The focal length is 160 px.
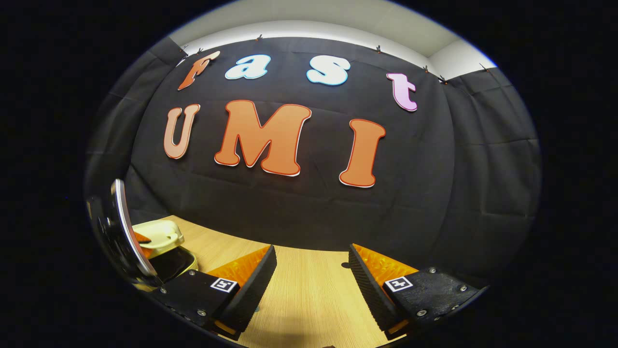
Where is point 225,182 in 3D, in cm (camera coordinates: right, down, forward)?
(-34.3, 2.3, 55.8)

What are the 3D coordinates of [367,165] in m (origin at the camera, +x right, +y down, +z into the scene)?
(0.226, -0.058, 0.585)

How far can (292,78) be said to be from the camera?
0.53 meters

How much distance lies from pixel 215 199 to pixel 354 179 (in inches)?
23.26

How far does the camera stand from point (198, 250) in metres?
0.43

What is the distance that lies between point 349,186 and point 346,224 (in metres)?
0.19

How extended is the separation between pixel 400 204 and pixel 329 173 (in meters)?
0.38

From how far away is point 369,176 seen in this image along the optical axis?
1.939 ft

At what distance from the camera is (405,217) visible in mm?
628

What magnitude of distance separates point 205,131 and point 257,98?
0.27 metres

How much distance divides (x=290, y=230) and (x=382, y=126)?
0.63 m

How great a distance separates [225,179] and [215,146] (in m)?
0.16

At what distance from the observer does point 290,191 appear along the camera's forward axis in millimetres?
577

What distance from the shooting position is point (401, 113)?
57.6cm

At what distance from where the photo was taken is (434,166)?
60.8 centimetres

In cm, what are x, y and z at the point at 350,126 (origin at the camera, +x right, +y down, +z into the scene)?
(15.8, -23.0, 56.3)

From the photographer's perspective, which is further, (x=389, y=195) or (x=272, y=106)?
(x=389, y=195)

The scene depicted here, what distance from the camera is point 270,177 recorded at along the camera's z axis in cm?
56.3

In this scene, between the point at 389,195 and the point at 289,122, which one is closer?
the point at 289,122

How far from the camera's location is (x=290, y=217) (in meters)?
0.60
